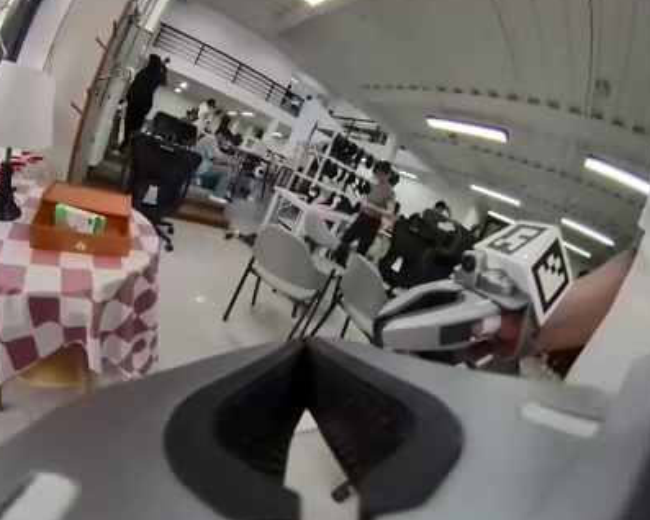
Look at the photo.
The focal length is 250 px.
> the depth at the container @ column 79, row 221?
Somewhere near 41.0 cm.
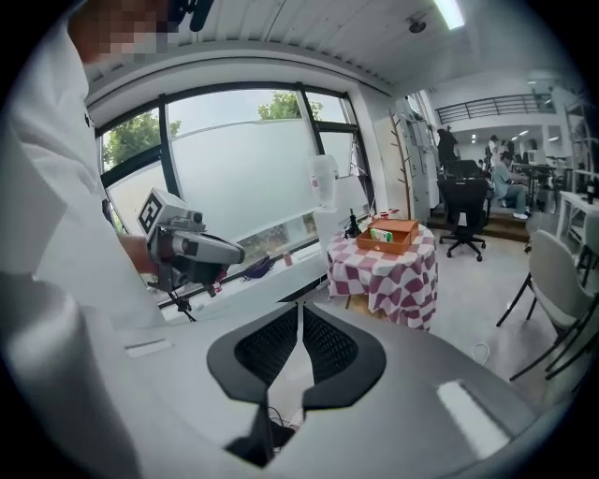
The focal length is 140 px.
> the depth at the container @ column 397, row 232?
Somewhere near 62.0 cm.
